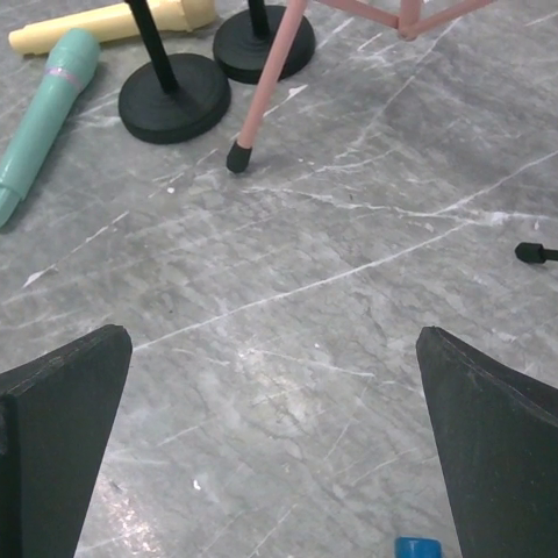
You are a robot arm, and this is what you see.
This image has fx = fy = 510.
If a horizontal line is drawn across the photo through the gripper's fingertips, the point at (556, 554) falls below it.
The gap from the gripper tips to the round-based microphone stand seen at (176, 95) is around 41 centimeters.
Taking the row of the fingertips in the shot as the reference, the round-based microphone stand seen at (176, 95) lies above it.
